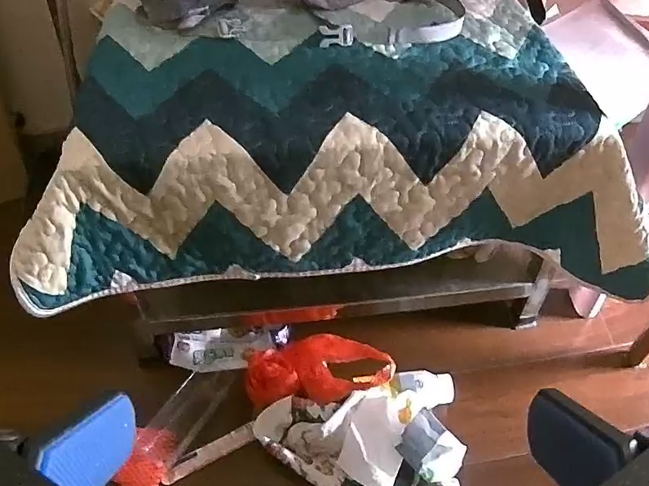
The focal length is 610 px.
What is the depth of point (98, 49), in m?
0.722
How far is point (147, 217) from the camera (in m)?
0.627
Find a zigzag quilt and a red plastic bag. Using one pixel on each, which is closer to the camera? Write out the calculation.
Zigzag quilt: pixel (264, 150), depth ≈ 59.0 cm
Red plastic bag: pixel (300, 367), depth ≈ 81.6 cm
Depths: 59.0 < 81.6
Closer: zigzag quilt
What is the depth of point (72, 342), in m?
0.883
